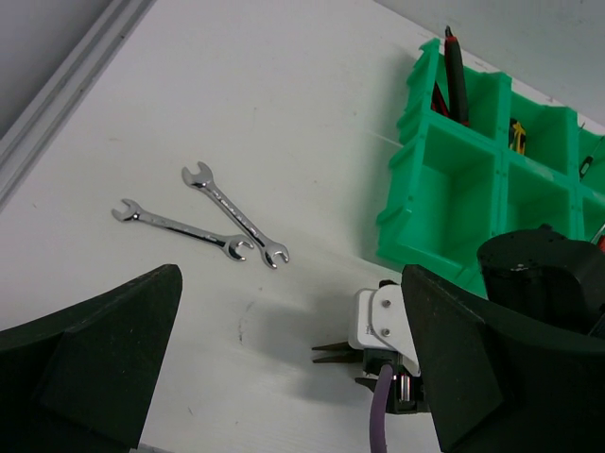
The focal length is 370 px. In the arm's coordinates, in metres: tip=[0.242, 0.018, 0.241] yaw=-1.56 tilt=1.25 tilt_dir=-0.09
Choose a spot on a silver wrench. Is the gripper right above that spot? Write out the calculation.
Silver wrench: pixel (202, 181)
Going straight down, the gripper lands at: (228, 329)
Offset right in the picture ~ -0.041 m
Offset up in the picture ~ 0.159 m
Picture right, in the arm's axes = (cos(yaw), sin(yaw)) = (cos(-1.56), sin(-1.56)) = (0.011, -1.000)
Picture up, in the arm's axes = (-sin(yaw), cos(yaw)) = (1.000, 0.011)
Move = offset right * picture right + offset up * picture up = -0.041 * (0.011, -1.000) + 0.159 * (1.000, 0.011) = (0.159, 0.043) m
Goal = tip + move = (0.242, 0.018) + (0.159, 0.043) = (0.401, 0.061) m
Distance to move = sqrt(0.159**2 + 0.043**2) = 0.165 m
Lined up (within 0.02 m)? 0.165 >= 0.02, so no
